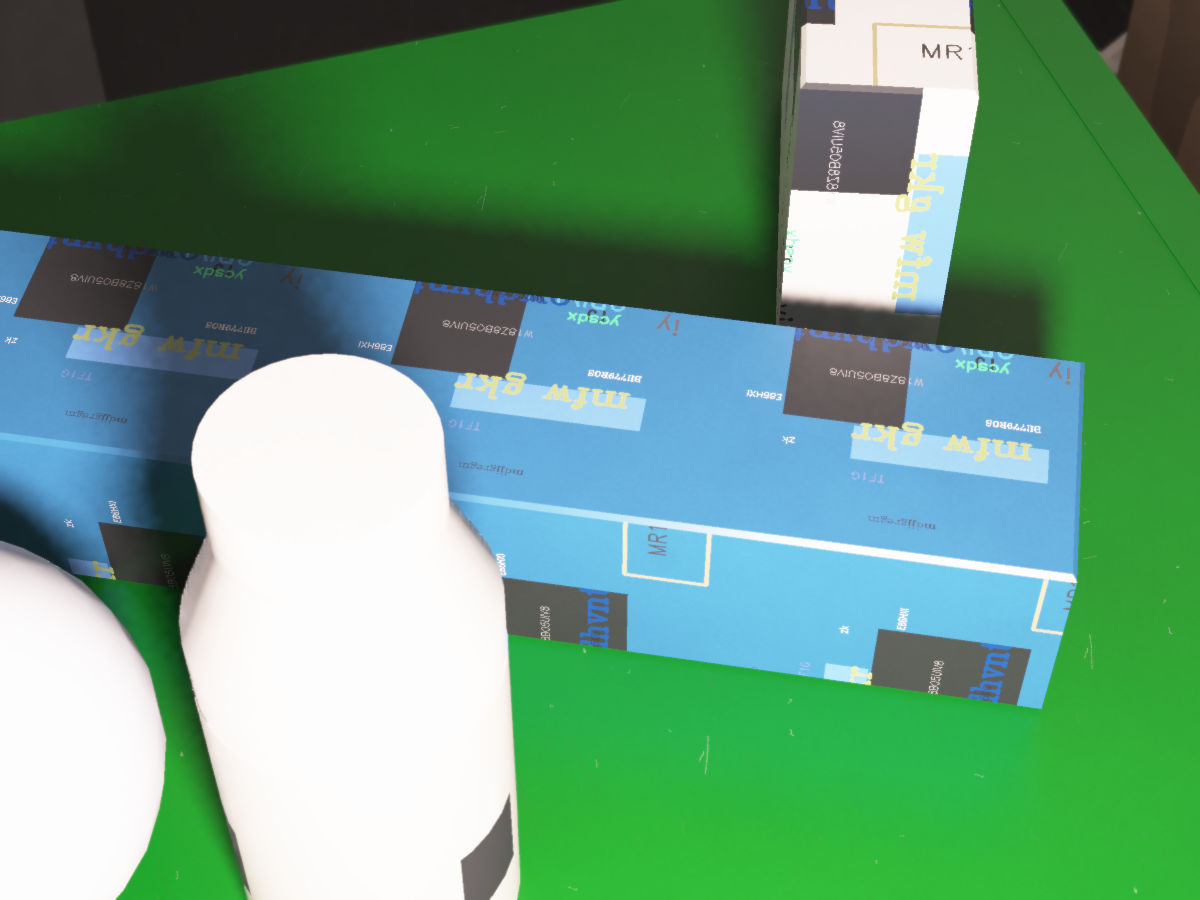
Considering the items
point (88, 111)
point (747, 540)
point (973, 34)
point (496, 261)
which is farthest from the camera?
point (88, 111)

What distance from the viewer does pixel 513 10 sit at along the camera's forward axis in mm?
2717

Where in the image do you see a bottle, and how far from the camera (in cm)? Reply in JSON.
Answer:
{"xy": [348, 644], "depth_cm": 26.4}

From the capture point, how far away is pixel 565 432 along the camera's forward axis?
35.0cm

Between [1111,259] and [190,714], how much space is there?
199 mm

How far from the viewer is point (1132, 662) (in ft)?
1.200

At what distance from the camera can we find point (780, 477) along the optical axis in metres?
0.344

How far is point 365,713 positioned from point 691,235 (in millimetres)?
185

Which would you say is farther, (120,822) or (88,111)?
(88,111)

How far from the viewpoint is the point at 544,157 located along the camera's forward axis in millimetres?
446

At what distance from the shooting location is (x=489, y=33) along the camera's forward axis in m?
0.472

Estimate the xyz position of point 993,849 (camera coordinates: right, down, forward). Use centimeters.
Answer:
(6.2, 6.3, 34.3)

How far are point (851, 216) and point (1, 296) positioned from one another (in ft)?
0.480

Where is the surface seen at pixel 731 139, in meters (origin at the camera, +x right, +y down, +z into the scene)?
(0.027, -0.064, 0.450)

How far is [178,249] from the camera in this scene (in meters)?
0.429

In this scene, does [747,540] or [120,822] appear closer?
[120,822]

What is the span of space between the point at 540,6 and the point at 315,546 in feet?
8.322

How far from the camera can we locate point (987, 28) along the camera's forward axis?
473mm
